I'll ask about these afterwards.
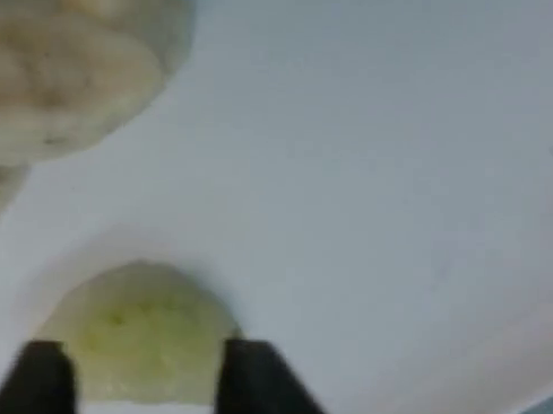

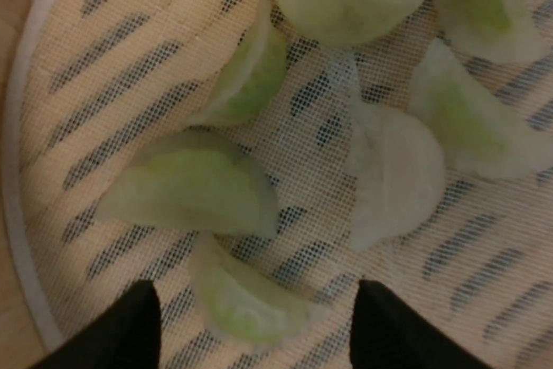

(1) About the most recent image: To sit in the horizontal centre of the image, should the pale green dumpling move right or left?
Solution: left
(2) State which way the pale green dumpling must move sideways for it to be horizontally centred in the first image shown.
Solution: right
